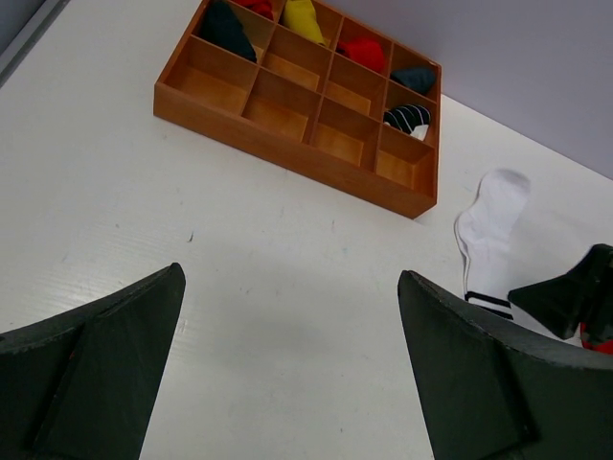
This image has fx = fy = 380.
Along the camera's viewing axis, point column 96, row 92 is 40.3 centimetres out.
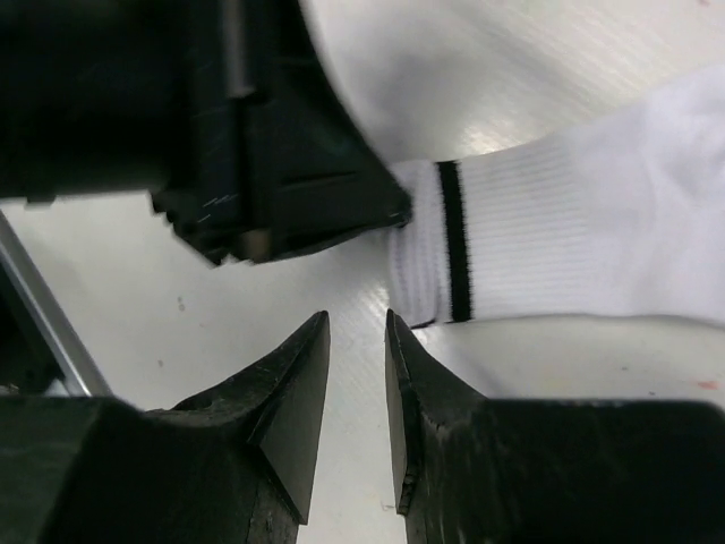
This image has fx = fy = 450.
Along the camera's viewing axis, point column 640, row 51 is 17.8 centimetres out.
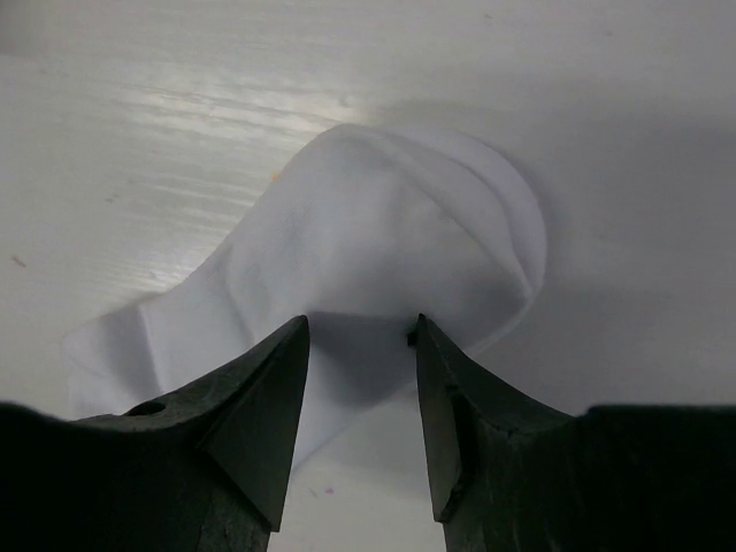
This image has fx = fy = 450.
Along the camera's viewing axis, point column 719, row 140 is 12.7 centimetres out.
